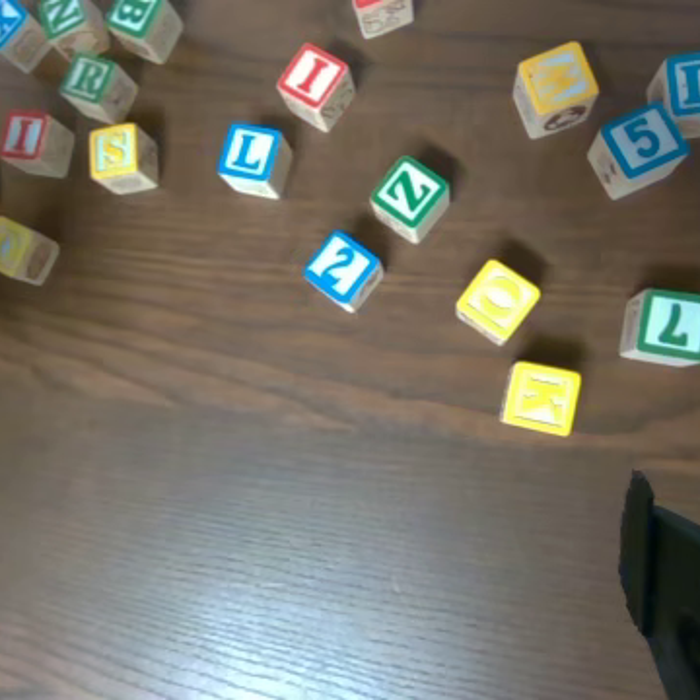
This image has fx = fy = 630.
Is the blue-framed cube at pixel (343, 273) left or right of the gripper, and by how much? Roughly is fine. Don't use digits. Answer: Right twenty-nine millimetres
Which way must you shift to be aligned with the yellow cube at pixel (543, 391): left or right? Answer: Right
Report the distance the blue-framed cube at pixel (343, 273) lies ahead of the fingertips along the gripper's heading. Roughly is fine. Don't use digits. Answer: Two hundred forty millimetres
